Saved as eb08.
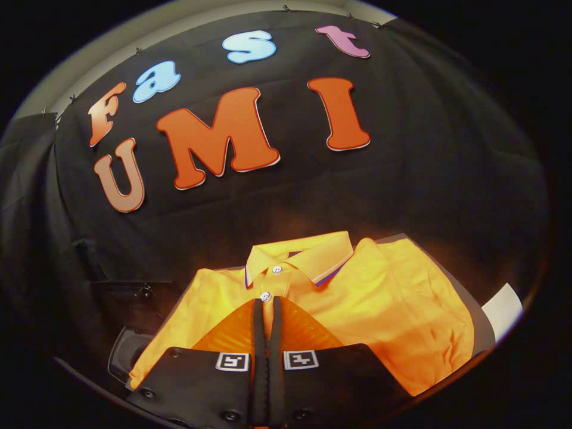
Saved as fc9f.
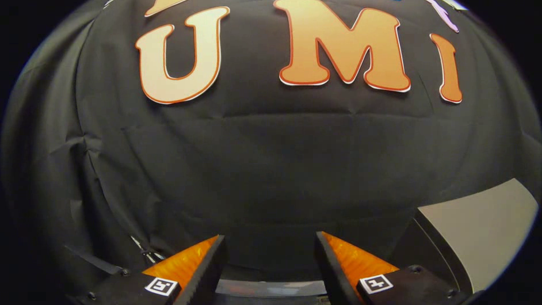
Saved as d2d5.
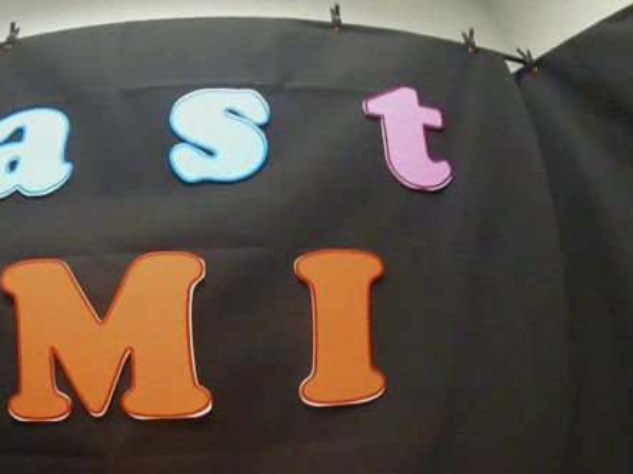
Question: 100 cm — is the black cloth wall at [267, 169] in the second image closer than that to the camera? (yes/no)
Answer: yes

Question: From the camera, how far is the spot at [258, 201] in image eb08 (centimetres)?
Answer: It's 65.8 cm away.

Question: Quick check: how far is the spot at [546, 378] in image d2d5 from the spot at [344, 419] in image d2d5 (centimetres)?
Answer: Around 51.6 cm, point to point.

